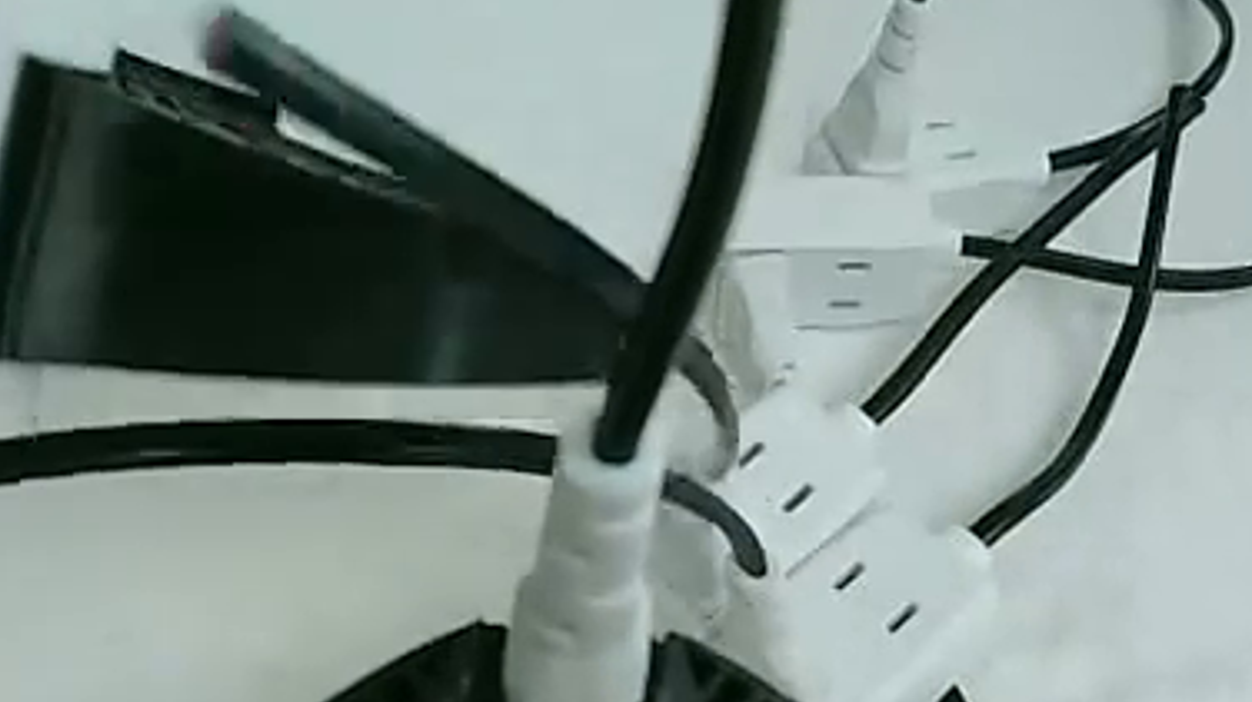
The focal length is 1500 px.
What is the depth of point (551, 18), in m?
0.407
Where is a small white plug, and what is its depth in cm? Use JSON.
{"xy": [581, 617], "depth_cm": 12.2}
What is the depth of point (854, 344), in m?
0.326
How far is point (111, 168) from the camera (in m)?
0.131
